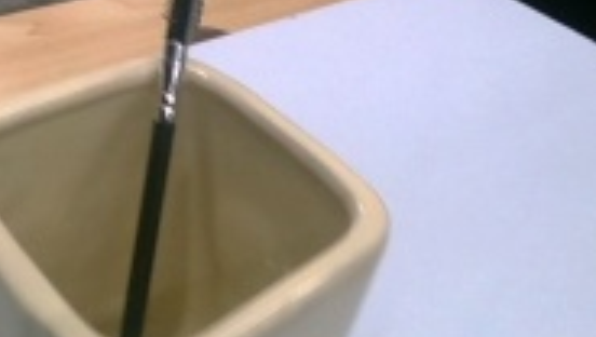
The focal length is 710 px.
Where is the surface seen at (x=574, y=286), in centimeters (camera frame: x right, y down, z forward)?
(11.8, 5.0, 32.5)

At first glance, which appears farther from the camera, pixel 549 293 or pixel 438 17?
pixel 438 17

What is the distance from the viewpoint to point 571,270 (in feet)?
1.094

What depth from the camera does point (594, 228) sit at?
14.17 inches

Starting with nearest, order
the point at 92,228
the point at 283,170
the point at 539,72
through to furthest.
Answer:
the point at 283,170
the point at 92,228
the point at 539,72

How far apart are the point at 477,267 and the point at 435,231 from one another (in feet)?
0.077

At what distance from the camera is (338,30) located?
0.449m

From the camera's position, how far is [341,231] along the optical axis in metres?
0.164

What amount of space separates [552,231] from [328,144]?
0.367 ft

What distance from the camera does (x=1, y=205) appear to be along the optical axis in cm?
16.8

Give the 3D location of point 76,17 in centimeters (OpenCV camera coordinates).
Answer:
(-14.0, -9.5, 42.5)

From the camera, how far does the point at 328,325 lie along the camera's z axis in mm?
156

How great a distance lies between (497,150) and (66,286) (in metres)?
0.259

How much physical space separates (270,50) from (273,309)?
299mm

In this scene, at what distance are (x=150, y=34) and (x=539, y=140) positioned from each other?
23.6 centimetres

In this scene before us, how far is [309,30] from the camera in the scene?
1.445 ft

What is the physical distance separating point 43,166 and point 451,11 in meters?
0.391

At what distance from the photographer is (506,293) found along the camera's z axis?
12.31 inches

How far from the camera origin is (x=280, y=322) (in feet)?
0.435

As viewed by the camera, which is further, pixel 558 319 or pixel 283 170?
pixel 558 319

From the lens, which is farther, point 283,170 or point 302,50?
point 302,50

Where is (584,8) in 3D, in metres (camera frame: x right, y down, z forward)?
(0.453, -0.258, 1.157)

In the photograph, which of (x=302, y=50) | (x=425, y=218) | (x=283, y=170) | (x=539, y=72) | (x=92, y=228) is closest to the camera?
(x=283, y=170)
